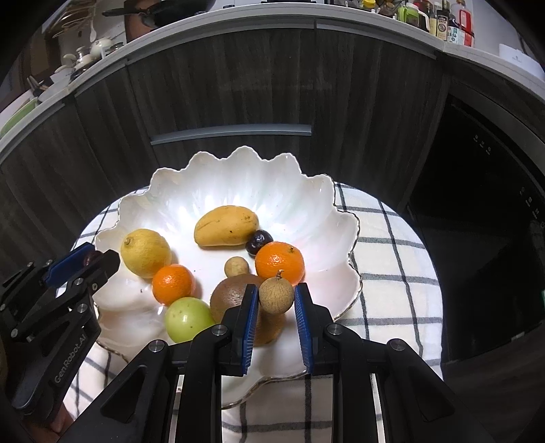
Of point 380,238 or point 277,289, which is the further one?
point 380,238

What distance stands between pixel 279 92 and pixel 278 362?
0.619 meters

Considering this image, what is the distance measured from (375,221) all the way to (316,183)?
109 mm

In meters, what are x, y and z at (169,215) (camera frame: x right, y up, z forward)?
(-0.146, 0.026, 0.262)

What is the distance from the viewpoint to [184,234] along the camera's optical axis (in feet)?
0.855

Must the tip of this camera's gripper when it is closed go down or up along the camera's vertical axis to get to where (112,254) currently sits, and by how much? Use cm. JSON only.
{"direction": "up", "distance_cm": 2.1}

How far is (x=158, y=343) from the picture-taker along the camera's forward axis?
2.53 inches

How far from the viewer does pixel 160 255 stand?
19.8 centimetres

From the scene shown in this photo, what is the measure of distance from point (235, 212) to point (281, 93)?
1.548 ft

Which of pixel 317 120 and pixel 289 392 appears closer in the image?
pixel 289 392

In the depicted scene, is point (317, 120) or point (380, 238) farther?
point (317, 120)

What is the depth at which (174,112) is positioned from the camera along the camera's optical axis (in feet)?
1.826

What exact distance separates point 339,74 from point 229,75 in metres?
0.307

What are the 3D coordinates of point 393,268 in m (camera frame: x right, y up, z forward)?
(0.143, -0.041, 0.224)

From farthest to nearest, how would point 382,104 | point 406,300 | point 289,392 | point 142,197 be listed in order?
point 382,104
point 142,197
point 406,300
point 289,392

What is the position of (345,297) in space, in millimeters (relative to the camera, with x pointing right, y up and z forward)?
(52, -47, 145)

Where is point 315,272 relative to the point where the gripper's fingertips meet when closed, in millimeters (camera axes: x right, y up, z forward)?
(38, -1, 74)

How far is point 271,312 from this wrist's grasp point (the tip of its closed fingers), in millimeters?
15

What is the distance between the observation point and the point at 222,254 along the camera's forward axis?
0.788ft

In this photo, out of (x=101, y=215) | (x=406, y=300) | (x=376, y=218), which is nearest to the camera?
(x=406, y=300)

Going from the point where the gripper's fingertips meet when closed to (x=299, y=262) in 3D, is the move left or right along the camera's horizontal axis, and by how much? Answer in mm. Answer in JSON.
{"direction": "right", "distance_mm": 20}

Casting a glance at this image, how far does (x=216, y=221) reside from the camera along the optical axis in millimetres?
224

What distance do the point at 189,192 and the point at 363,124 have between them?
54.9cm

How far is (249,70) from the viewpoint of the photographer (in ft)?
1.476

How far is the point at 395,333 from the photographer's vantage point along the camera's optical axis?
0.582ft

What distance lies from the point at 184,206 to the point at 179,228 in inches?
1.26

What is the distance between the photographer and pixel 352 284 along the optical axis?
14.8 centimetres
